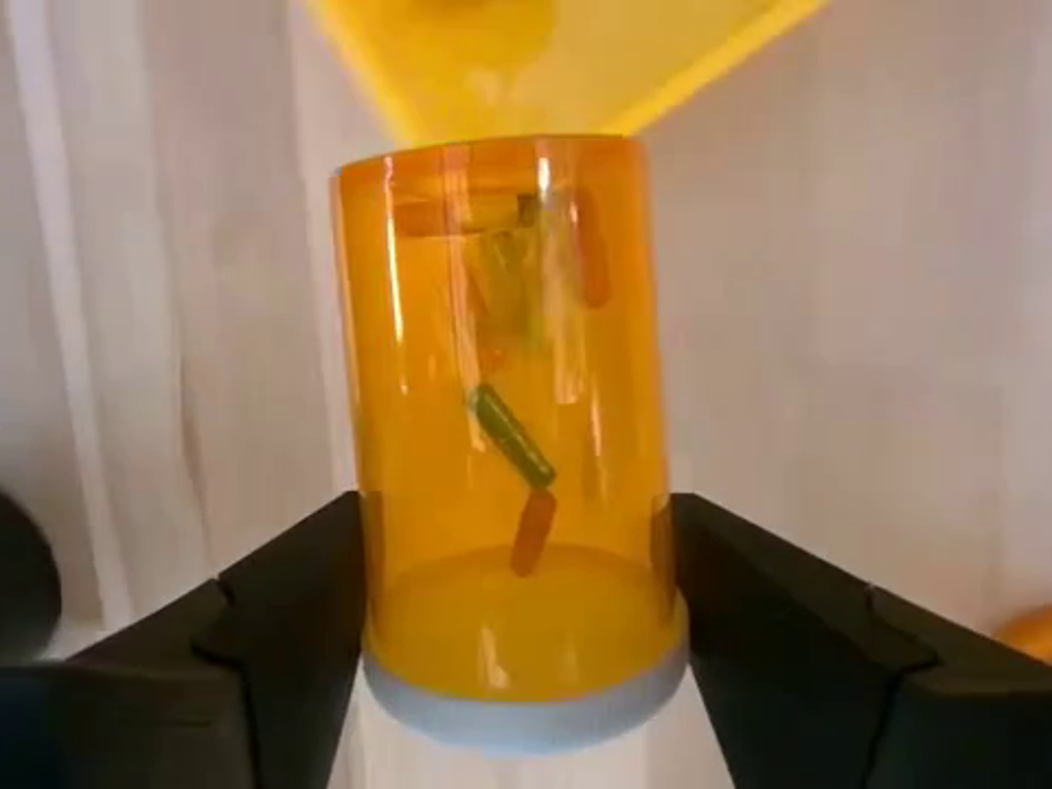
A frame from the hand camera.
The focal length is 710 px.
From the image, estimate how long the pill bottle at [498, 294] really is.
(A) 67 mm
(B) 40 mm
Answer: (A) 67 mm
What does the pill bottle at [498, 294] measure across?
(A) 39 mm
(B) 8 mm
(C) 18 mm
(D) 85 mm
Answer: (A) 39 mm
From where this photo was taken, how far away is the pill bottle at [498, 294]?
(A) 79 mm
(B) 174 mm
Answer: (A) 79 mm
